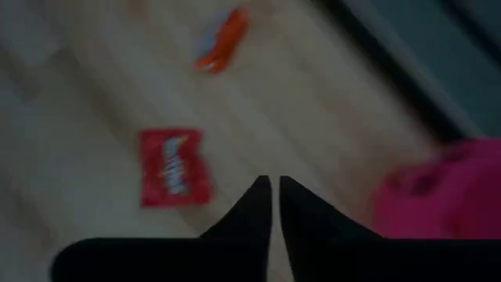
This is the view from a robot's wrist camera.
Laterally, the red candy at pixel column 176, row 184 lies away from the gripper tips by 9 centimeters left.
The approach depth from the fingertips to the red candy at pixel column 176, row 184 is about 14 centimeters.
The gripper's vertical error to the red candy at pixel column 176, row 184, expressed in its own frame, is 8 centimeters down.
